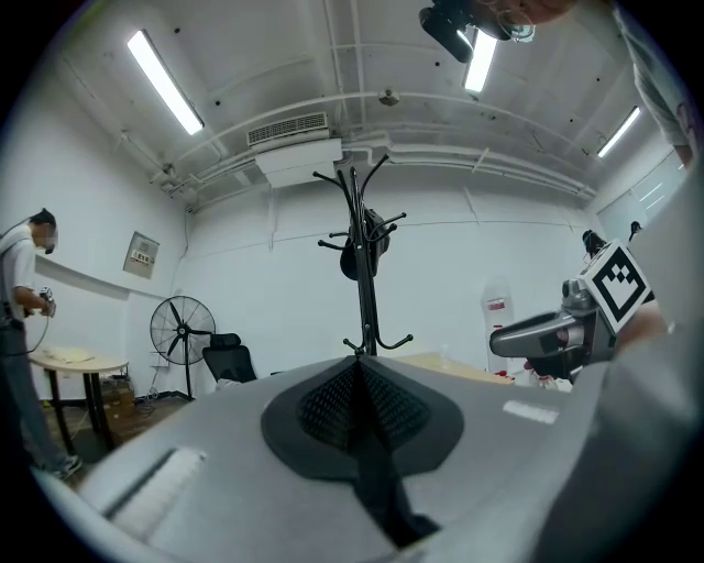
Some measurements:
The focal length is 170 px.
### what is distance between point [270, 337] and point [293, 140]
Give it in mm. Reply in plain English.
As the crow flies, point [270, 337] to point [293, 140] is 2045 millimeters.

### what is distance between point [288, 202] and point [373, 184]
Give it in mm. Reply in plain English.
As the crow flies, point [288, 202] to point [373, 184] is 1118 millimeters.

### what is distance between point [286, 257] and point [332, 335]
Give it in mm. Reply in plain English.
As the crow flies, point [286, 257] to point [332, 335] is 990 millimeters.

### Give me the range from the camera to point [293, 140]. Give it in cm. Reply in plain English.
The range from the camera to point [293, 140] is 134.9 centimeters.

